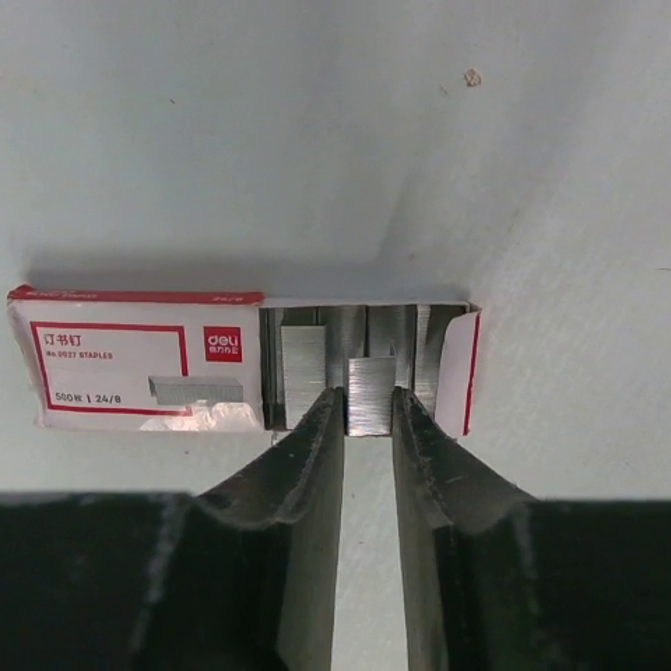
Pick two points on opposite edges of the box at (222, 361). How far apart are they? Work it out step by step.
Real size ≈ 12.3 cm
Endpoints: (24, 356), (472, 369)
Size in pixels = √((472 − 24)² + (369 − 356)²) = 448 px
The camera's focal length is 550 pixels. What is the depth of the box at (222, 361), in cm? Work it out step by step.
Depth = focal length × real size ÷ size in pixels = 550 × 12.3 ÷ 448 = 15.1 cm
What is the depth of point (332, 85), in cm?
13.4
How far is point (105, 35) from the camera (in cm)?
13.1
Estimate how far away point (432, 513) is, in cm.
7.0
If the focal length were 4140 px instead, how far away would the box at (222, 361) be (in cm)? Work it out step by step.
Depth = focal length × real size ÷ size in pixels = 4140 × 12.3 ÷ 448 = 113.7 cm
